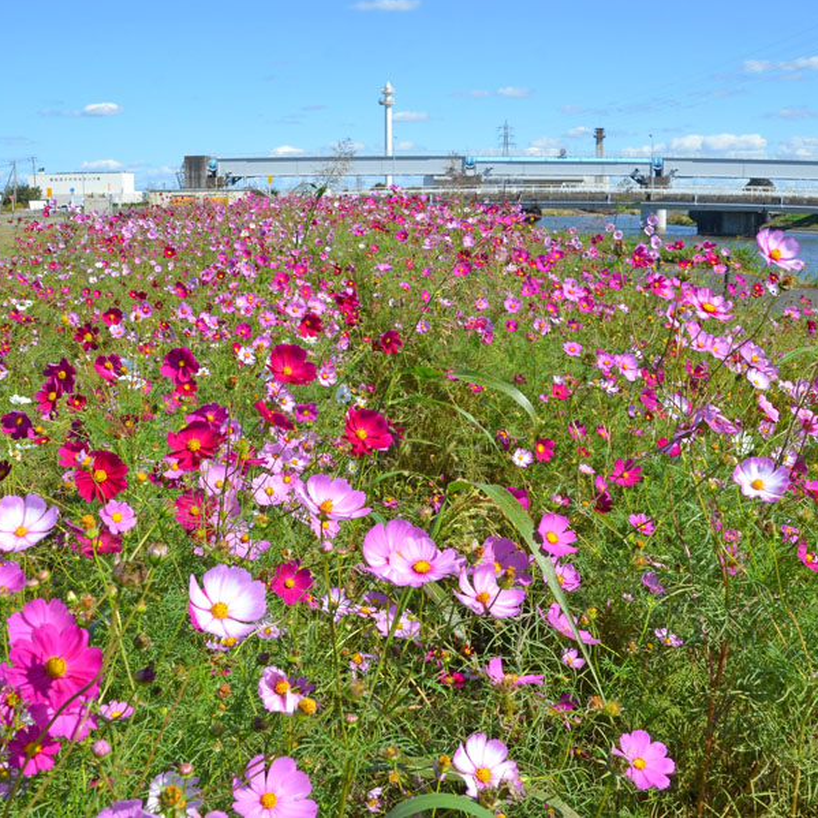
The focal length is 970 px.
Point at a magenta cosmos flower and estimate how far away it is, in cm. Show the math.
Position in the image: (407, 555)
Edges: (365, 541), (455, 570)
Size in pixels = sqrt((455 - 365)^2 + (570 - 541)^2) = 95 px
Physical size ≈ 8.3 cm
Depth = focal length * physical size / size in pixels = 970 * 8.3 / 95 = 84.7 cm
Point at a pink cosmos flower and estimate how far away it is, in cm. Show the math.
Position in the image: (55, 665)
Edges: (10, 671), (103, 660)
Size in pixels = sqrt((103 - 10)^2 + (671 - 660)^2) = 94 px
Physical size ≈ 7.6 cm
Depth = focal length * physical size / size in pixels = 970 * 7.6 / 94 = 78.4 cm
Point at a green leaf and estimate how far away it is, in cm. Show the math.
Position in the image: (540, 560)
Edges: (493, 484), (602, 694)
Size in pixels = sqrt((602 - 493)^2 + (694 - 484)^2) = 237 px
Physical size ≈ 20.4 cm
Depth = focal length * physical size / size in pixels = 970 * 20.4 / 237 = 83.5 cm
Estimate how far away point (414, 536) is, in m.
0.851
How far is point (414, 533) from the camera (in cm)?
85.2
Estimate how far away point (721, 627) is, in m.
0.958
